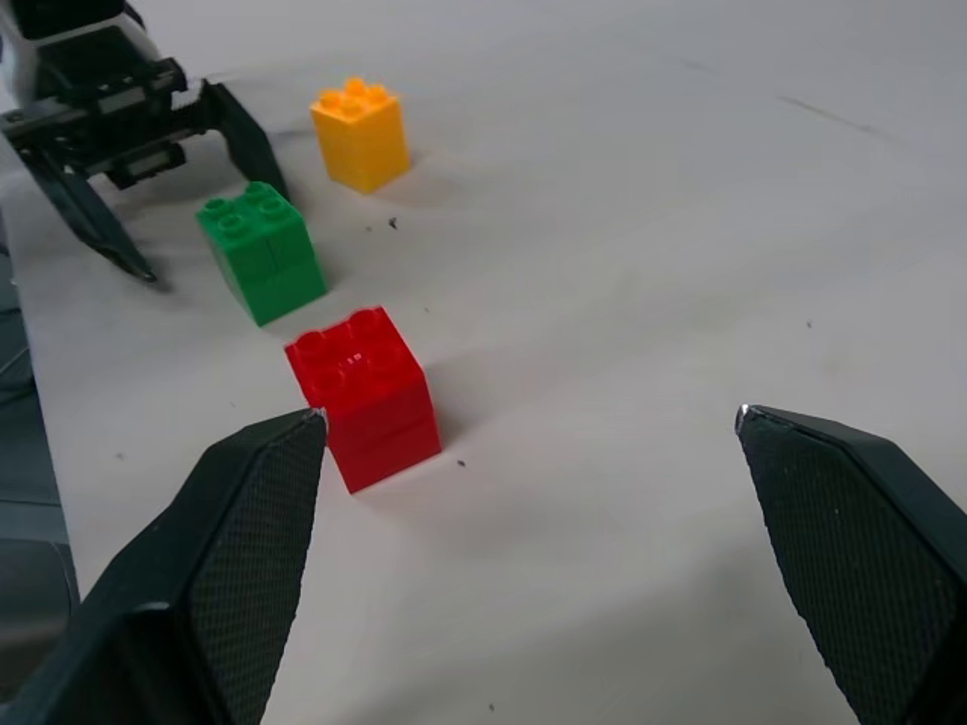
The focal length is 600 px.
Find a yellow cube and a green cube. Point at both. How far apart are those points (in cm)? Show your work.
Yellow cube: at (357, 120), depth ~ 26.4 cm
Green cube: at (257, 233), depth ~ 20.8 cm
Gap in the image plane ~ 6.6 cm
Depth gap = 26.4 - 20.8 = 5.6 cm
Straight-line distance = sqrt(gap in the image plane**2 + depth gap**2) = sqrt(6.6**2 + 5.6**2) = 8.7 cm
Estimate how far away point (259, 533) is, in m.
0.071
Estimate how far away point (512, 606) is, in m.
0.140
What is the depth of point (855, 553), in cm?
7.1
